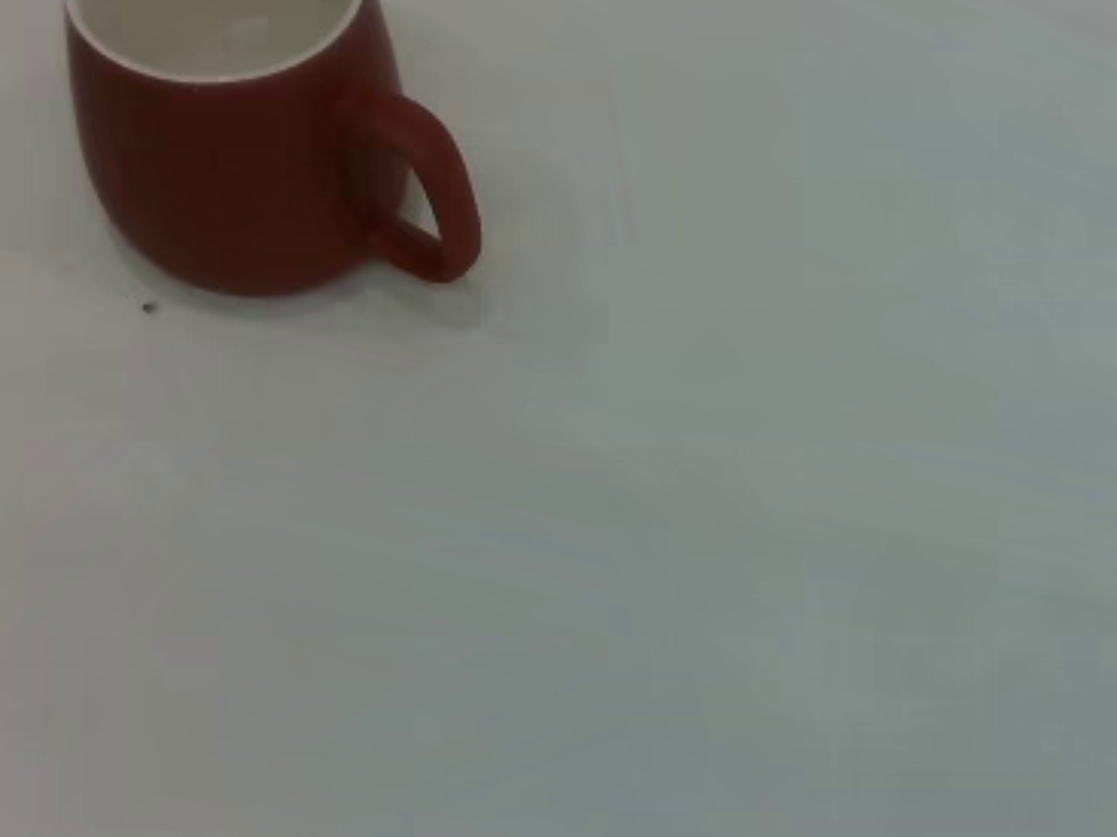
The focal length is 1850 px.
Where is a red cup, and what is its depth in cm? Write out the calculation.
Location: (241, 117)
Edges: (76, 115), (399, 79)
Span in the image = sqrt((399 - 76)^2 + (115 - 79)^2) = 325 px
True span: about 9.1 cm
Distance = focal length * true span / span in the image = 1850 * 9.1 / 325 = 51.8 cm
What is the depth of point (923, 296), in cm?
60.7
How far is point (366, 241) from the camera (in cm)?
57.6
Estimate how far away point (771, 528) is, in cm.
55.7
